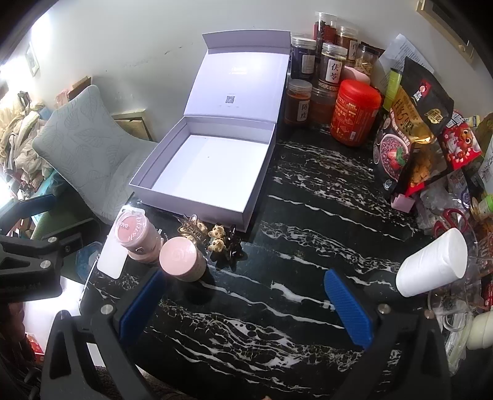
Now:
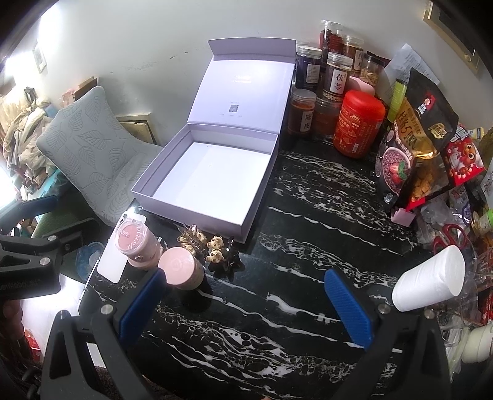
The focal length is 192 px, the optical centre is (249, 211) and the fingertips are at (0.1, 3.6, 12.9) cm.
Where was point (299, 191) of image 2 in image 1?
[298, 179]
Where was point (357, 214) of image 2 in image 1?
[357, 201]
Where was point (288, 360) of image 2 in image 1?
[295, 349]
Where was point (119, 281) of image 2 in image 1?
[119, 276]
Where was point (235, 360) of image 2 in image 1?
[241, 352]
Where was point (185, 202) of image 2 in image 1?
[184, 192]
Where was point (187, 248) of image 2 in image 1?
[188, 238]
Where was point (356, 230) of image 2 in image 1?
[356, 217]
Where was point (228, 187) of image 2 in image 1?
[227, 176]
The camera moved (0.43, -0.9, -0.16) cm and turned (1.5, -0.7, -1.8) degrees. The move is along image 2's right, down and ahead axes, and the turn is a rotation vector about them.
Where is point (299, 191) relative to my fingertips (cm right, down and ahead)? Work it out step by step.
Same point in image 1: (298, 179)
Lens distortion: small
Without the rotation = (298, 179) rotated by (-1.5, 0.7, 1.8) degrees = (301, 186)
Parallax in y = 186 - 191 = -5 px, too small to triangulate
Estimated depth ≈ 30.7 cm
Right of the camera ≈ 8.2 cm
Down from the camera ≈ -3.4 cm
From the fingertips = (right, down, depth) - fingertips = (8.2, -3.4, 30.7) - (0.1, 3.6, 12.9) = (8.1, -7.0, 17.8) cm
Between the fingers? no
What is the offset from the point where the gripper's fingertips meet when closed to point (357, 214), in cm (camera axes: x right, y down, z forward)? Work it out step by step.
Same point in image 1: (357, 201)
Lens distortion: too large to triangulate
Estimated depth ≈ 26.3 cm
Right of the camera ≈ 16.7 cm
Down from the camera ≈ 0.5 cm
From the fingertips = (right, down, depth) - fingertips = (16.7, 0.5, 26.3) - (0.1, 3.6, 12.9) = (16.6, -3.1, 13.4) cm
Between the fingers? no
